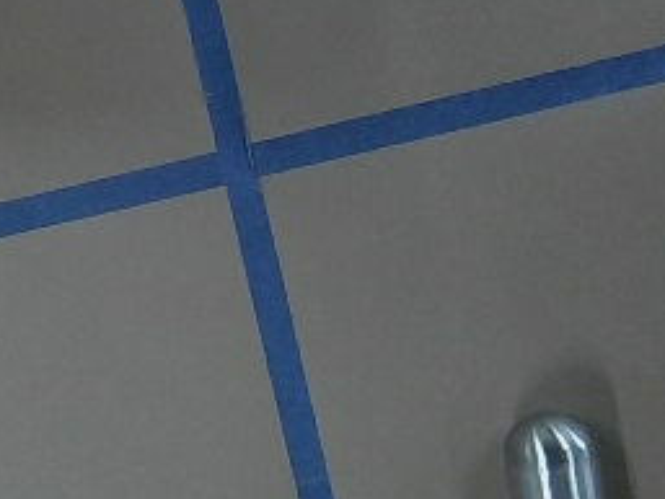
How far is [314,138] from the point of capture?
1.112 feet

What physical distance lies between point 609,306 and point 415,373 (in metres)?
0.057

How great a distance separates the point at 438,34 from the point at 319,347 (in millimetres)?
93

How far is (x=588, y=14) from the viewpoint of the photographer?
1.118ft

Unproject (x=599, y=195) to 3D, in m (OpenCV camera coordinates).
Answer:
(0.073, -0.015, 0.344)

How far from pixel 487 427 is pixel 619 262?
0.192 feet

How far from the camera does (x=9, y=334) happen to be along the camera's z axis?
0.338m

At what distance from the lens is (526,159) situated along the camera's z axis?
1.123 ft

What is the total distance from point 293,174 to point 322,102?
0.071ft

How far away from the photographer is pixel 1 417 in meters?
0.339

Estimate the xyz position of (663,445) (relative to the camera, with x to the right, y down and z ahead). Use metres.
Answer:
(0.092, 0.055, 0.349)

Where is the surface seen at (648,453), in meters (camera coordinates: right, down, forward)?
(0.087, 0.057, 0.349)

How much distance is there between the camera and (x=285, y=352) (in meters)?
0.342

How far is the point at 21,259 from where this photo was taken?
0.336 metres

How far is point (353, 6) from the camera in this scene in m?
0.337

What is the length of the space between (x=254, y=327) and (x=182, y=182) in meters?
0.046

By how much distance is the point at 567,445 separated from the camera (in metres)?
0.335

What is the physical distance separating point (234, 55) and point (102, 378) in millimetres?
99
